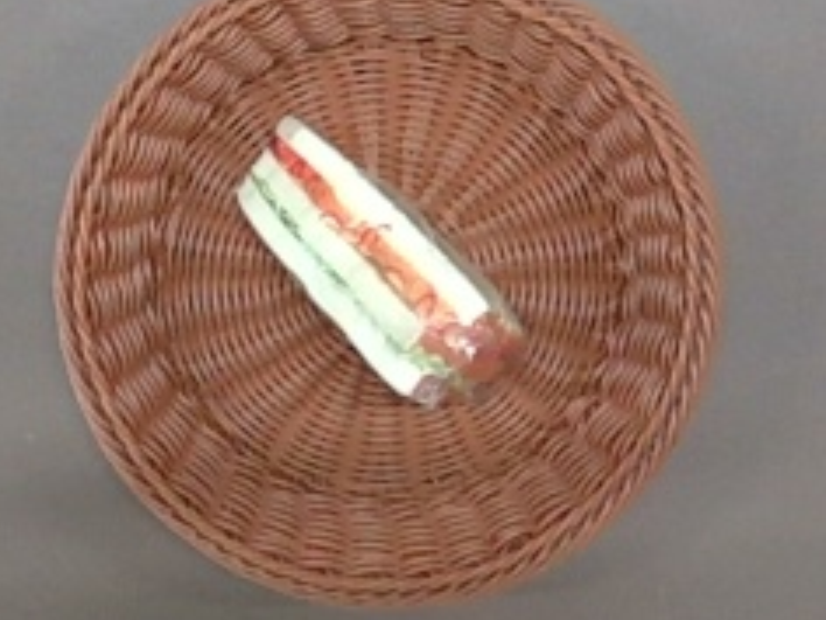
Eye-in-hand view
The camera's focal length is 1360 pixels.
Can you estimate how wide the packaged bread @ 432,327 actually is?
Approx. 5.5 centimetres
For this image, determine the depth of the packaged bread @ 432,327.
Approx. 54.8 centimetres
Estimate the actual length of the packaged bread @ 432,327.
Approx. 13.3 centimetres
